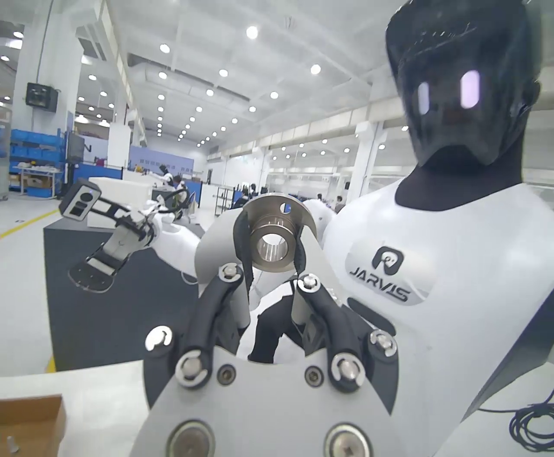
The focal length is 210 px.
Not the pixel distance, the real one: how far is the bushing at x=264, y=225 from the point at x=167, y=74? 7.84 m
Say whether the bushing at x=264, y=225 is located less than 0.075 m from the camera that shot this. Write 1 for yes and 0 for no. 0
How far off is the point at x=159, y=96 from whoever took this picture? 6.63 m
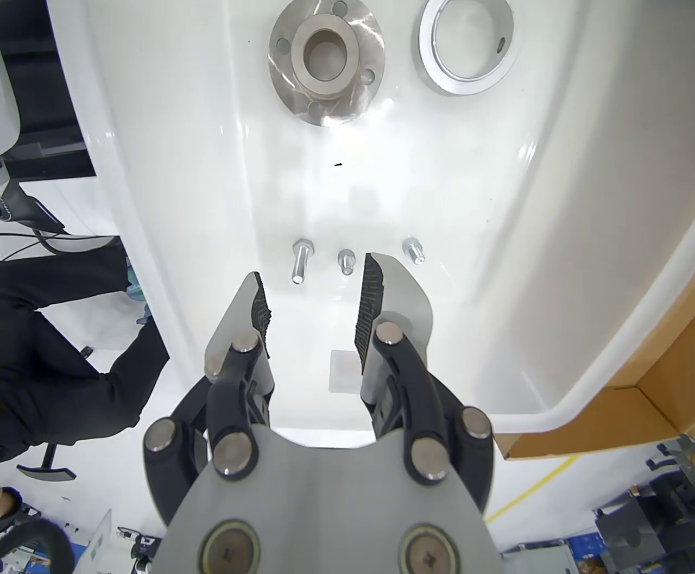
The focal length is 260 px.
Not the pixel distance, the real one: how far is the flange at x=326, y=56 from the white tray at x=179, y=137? 0.10 m
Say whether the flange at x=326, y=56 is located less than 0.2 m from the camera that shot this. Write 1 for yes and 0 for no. 1
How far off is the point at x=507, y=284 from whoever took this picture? 0.20 m
